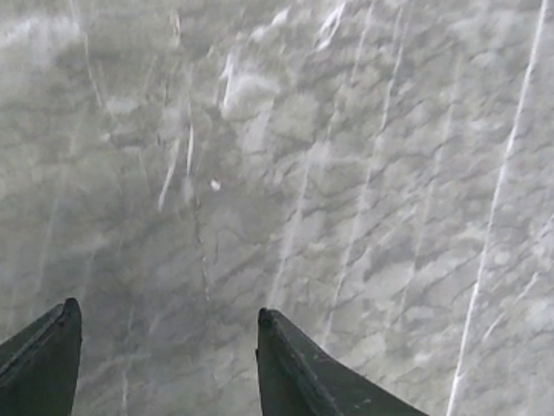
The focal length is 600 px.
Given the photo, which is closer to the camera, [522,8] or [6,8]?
[6,8]

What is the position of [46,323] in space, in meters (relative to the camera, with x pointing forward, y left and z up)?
(0.121, 0.049, -0.024)

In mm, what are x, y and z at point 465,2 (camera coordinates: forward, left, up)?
(274, -79, 87)

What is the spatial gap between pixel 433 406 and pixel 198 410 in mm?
116

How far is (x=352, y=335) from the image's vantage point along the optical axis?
0.25 meters

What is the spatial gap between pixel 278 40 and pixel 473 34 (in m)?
0.10

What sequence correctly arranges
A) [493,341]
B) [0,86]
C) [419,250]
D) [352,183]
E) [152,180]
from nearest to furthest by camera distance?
1. [0,86]
2. [152,180]
3. [352,183]
4. [419,250]
5. [493,341]

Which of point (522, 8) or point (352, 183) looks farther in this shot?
point (522, 8)

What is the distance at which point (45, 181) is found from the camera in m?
0.18

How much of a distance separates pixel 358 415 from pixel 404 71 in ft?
0.65

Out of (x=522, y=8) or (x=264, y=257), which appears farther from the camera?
(x=522, y=8)

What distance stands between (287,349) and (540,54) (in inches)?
9.56

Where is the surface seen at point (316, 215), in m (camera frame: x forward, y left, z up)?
(0.236, -0.015, -0.003)

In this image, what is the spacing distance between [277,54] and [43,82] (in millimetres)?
86

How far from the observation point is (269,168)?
224 millimetres

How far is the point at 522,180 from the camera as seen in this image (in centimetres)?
29.8

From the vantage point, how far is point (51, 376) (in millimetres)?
112

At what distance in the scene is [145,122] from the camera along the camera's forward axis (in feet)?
0.65

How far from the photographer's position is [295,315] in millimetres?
232

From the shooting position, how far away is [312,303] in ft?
0.78

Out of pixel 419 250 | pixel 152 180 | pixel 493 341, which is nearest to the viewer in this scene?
pixel 152 180

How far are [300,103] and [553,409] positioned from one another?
212mm

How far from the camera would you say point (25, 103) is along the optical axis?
176 mm
